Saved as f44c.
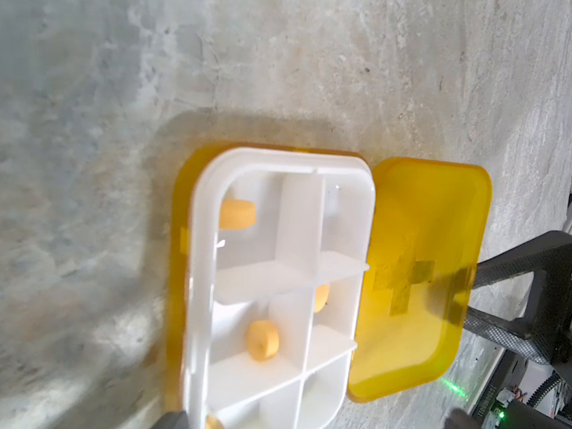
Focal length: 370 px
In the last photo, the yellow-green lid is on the right.
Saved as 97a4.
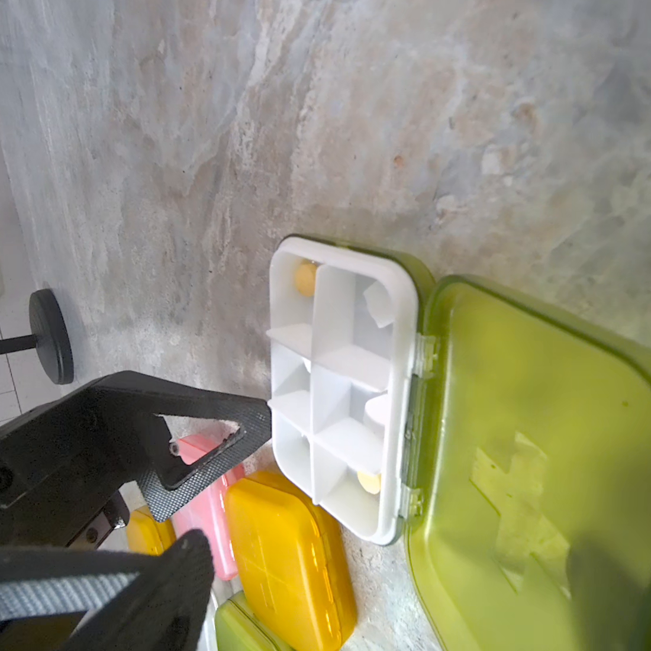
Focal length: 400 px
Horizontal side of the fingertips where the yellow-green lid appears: right
